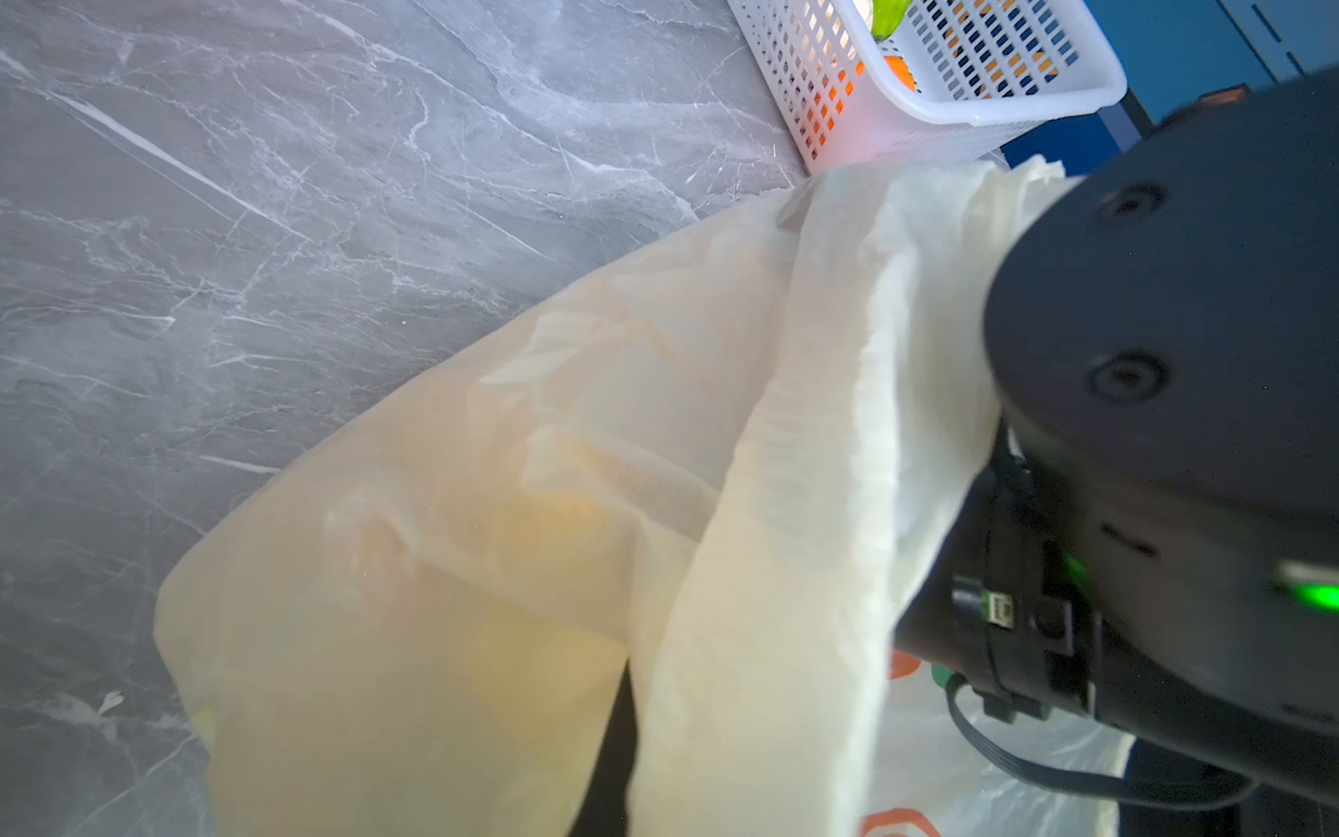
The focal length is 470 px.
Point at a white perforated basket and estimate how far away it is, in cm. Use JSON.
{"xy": [1011, 65], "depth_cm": 41.0}
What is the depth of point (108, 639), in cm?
18.8
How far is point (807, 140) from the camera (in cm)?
36.5
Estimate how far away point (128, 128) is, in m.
0.24
